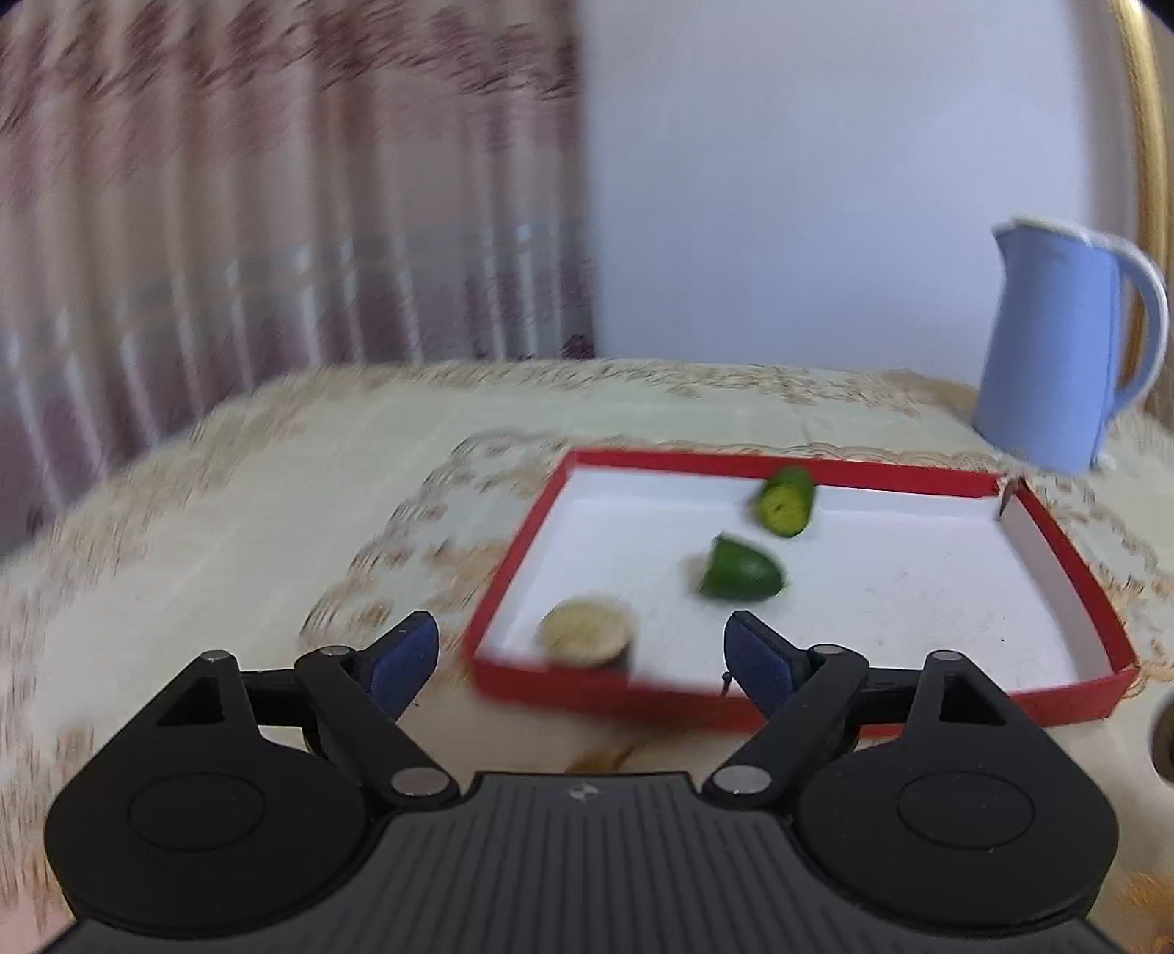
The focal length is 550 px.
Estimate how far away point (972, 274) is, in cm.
89.7
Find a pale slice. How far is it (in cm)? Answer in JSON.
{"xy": [588, 632], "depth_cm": 20.7}
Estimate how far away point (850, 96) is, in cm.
84.1
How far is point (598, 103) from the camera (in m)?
1.099
